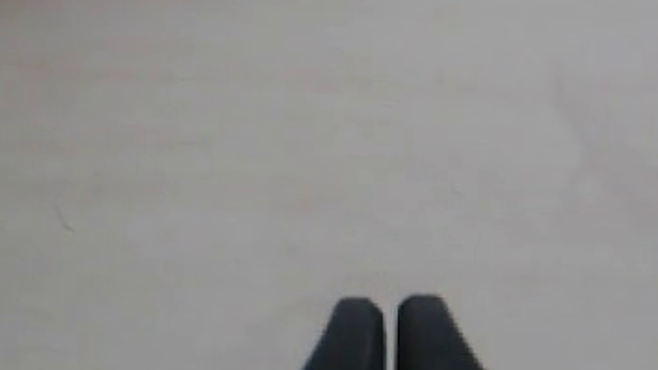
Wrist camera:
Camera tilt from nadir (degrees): 50 deg
